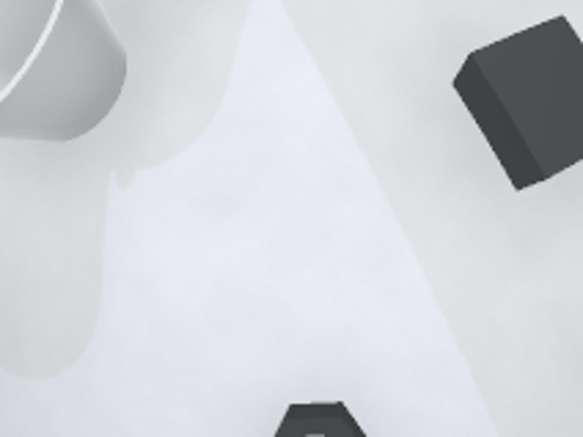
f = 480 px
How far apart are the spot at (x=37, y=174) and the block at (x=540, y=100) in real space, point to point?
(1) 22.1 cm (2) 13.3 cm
1
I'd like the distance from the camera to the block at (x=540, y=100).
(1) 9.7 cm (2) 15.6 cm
2
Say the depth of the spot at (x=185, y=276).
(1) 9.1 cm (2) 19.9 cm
2
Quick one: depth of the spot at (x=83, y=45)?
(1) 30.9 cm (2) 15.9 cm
2
